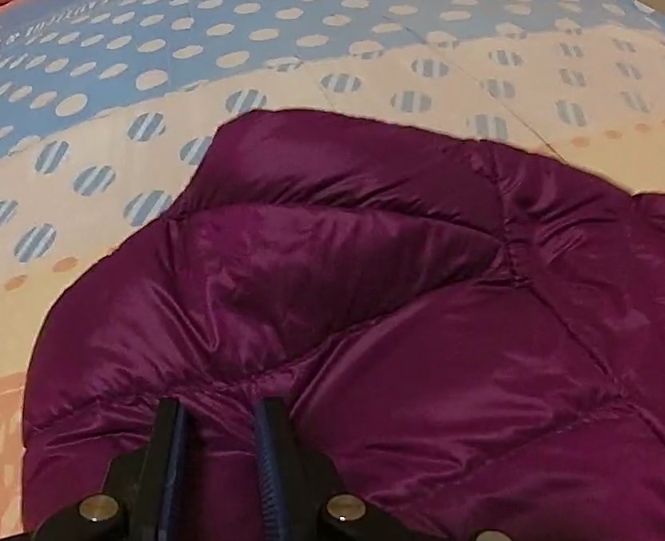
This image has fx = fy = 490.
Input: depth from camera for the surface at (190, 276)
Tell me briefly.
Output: Approximately 0.118 meters.
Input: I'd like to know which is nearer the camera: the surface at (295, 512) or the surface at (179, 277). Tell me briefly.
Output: Should be the surface at (295, 512).
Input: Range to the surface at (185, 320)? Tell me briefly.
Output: 0.113 meters, roughly.
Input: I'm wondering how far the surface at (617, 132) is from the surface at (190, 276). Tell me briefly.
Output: Straight line: 0.290 meters.
